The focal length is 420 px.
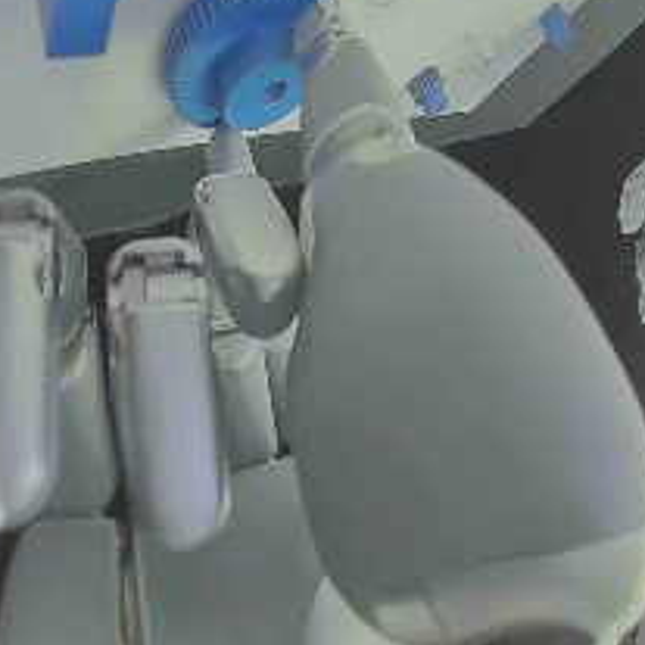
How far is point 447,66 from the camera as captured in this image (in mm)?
239

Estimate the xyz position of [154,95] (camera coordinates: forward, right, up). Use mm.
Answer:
(125, -57, 58)

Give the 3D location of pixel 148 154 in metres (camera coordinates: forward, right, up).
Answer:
(0.158, -0.072, 0.052)

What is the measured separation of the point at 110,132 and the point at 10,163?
1.39 inches

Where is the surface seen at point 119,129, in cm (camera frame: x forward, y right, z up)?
(13.0, -7.1, 5.0)

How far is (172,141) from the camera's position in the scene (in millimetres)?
154

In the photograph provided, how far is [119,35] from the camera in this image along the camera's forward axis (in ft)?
0.309

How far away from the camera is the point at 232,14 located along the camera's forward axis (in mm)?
97

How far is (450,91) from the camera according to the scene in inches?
11.22

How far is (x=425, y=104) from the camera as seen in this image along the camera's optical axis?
23.0 centimetres

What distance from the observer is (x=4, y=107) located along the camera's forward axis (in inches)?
3.59

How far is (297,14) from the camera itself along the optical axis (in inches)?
4.24

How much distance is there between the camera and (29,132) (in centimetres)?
10.5

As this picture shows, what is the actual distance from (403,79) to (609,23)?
0.365m
